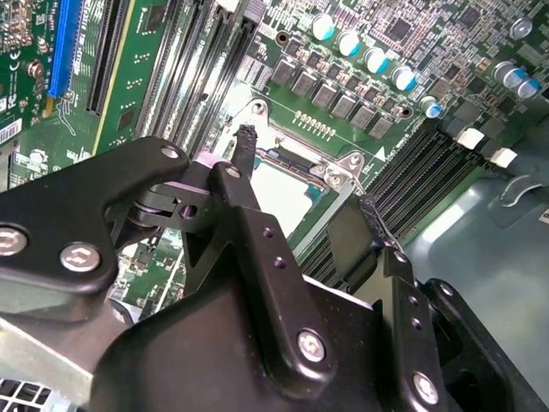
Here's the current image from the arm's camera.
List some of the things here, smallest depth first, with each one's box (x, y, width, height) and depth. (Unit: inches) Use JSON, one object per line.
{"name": "cylindrical capacitor", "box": [311, 13, 24, 27], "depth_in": 5.2}
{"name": "black memory slot", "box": [87, 0, 43, 115], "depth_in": 5.2}
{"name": "cylindrical capacitor", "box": [337, 30, 22, 27], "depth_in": 5.3}
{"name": "cylindrical capacitor", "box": [510, 17, 24, 23], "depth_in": 5.3}
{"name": "blue expansion slot", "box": [48, 0, 34, 98], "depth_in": 5.3}
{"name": "black memory slot", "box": [136, 0, 62, 136], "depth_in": 5.4}
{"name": "cylindrical capacitor", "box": [364, 47, 25, 27], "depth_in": 5.4}
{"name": "cylindrical capacitor", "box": [493, 61, 35, 27], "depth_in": 5.5}
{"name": "black memory slot", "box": [152, 1, 62, 135], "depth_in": 5.5}
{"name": "black memory slot", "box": [171, 8, 61, 138], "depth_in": 5.5}
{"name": "cylindrical capacitor", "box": [516, 78, 25, 21], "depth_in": 5.5}
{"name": "cylindrical capacitor", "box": [391, 65, 25, 26], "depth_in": 5.6}
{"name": "white connector", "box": [455, 128, 30, 22], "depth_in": 5.7}
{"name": "black memory slot", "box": [188, 22, 67, 136], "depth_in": 5.7}
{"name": "cylindrical capacitor", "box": [420, 96, 23, 22], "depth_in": 5.9}
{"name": "white connector", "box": [490, 148, 27, 20], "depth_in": 5.9}
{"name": "green motherboard", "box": [0, 0, 549, 308], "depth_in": 6.2}

